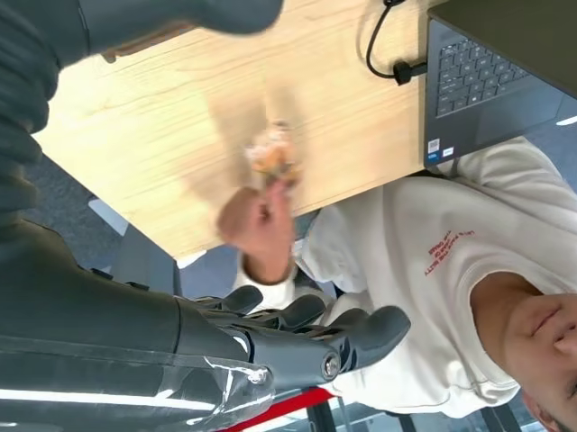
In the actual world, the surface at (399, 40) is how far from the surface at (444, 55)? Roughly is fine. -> 2 inches
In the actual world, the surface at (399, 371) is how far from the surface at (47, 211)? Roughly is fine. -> 58 inches
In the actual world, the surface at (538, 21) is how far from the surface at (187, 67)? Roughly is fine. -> 12 inches
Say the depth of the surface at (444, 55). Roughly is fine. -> 17 inches
